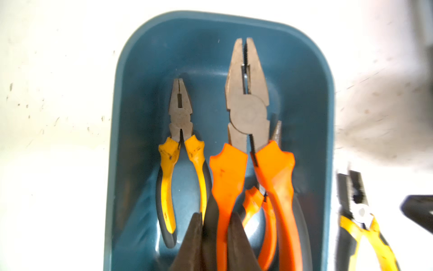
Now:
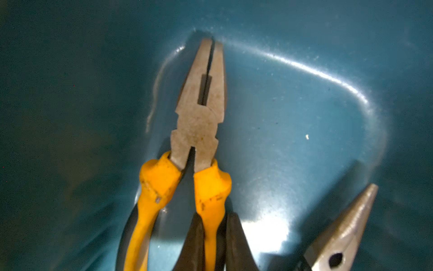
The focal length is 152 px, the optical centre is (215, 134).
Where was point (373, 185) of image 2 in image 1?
[279, 121]
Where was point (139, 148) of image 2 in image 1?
[158, 135]
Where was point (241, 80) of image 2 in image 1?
[204, 87]
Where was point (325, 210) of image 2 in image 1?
hidden
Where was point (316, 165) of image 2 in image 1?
hidden
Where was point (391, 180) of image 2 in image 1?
[286, 116]
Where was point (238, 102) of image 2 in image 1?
[205, 99]
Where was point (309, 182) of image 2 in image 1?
hidden
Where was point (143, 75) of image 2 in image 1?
[156, 96]
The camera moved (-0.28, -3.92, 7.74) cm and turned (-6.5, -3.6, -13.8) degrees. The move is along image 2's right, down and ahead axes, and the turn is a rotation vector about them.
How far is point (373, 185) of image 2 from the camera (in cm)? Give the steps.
In image 1: (279, 121)
Lens distortion: small
With the camera's turn undone = (279, 121) rotated by (6.5, 3.6, 13.8) degrees = (295, 120)
Disparity in x = 295 - 373 = -78 px
Pixels from centre = 295 - 215 = 80 px
Depth = (focal length · move right - pixels from centre · move ahead) / disparity = (152 · (-0.28) - 80 · 7.74) / (-78) = (-42.56 - 619.2) / (-78) = -661.76 / (-78) = 8.5 cm
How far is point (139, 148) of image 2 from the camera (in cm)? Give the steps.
In image 1: (158, 135)
Lens distortion: small
With the camera's turn undone = (158, 135) rotated by (6.5, 3.6, 13.8) degrees = (171, 106)
Disparity in y = 106 - 148 = -42 px
Pixels from centre = 106 - 134 = -28 px
Depth = (focal length · move down - pixels from centre · move ahead) / disparity = (152 · (-3.92) - (-28) · 7.74) / (-42) = (-595.84 - (-216.72)) / (-42) = -379.12 / (-42) = 9.0 cm
